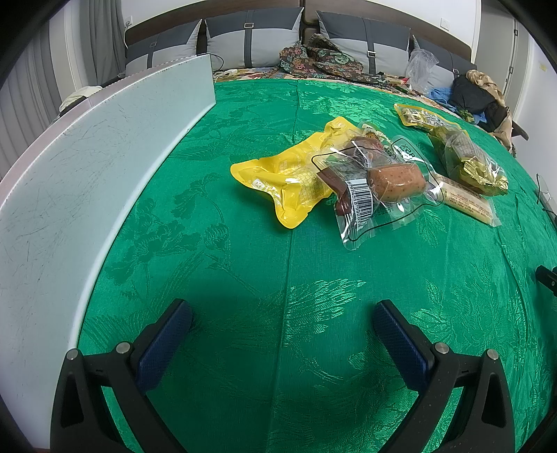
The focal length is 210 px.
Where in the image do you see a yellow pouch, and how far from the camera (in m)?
[289,178], 0.140 m

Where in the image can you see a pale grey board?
[87,167]

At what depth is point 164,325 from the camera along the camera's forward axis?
79mm

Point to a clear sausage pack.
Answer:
(379, 188)

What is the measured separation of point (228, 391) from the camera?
0.08 meters

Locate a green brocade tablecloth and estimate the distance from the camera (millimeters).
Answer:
(244, 244), 136 millimeters

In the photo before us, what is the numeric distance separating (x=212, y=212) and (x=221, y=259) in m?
0.04

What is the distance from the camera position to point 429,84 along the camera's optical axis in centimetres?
77.4

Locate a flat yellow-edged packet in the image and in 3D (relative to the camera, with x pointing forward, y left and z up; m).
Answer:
[418, 117], at (0.258, -0.227, 0.200)

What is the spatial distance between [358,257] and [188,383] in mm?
124

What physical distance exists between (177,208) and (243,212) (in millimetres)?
56

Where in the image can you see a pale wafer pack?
[467,204]

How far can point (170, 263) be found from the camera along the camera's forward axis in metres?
0.13

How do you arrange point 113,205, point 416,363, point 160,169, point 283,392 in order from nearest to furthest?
point 416,363
point 283,392
point 113,205
point 160,169

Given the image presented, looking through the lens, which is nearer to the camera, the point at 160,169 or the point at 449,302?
the point at 449,302

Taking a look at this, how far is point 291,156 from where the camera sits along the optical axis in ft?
0.49

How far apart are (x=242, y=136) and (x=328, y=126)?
0.321 feet

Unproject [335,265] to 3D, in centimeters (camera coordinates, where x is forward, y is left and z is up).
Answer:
(12.7, -3.3, -1.6)

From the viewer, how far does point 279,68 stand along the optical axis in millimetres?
795

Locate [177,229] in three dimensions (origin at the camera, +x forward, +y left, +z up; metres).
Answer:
(0.144, 0.076, 0.007)

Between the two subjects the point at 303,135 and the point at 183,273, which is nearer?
the point at 183,273

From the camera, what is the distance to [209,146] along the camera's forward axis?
0.21m

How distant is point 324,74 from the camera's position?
718mm
